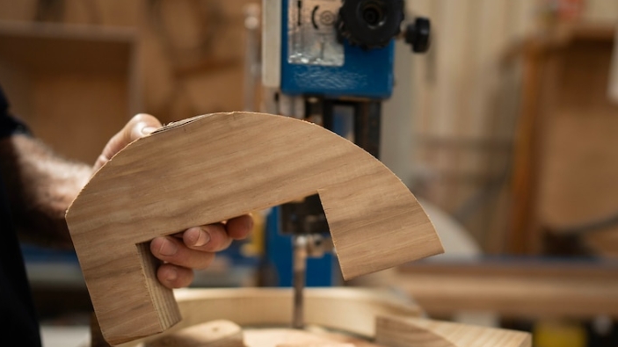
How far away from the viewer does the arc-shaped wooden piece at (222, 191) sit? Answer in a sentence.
The depth is 63 centimeters.
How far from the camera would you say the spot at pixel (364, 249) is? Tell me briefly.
Around 62 centimeters.
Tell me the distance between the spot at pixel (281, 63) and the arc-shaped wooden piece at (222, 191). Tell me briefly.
Looks like 20 centimeters.
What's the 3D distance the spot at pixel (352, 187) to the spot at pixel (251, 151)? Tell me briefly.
Just about 10 centimeters.
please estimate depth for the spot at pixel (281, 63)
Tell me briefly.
Looks like 75 centimeters.
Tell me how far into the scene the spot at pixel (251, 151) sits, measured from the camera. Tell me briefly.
62 centimeters.
